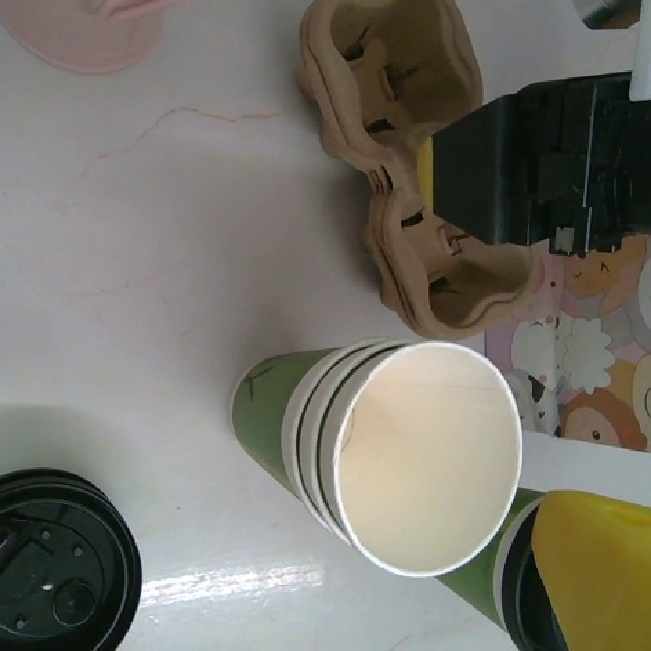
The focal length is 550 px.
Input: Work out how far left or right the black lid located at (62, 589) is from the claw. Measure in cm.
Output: 9.1 cm left
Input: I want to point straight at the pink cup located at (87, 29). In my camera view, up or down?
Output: Up
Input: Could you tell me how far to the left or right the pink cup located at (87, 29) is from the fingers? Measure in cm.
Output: 8.2 cm left
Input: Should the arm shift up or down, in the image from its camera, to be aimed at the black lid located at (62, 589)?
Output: Down
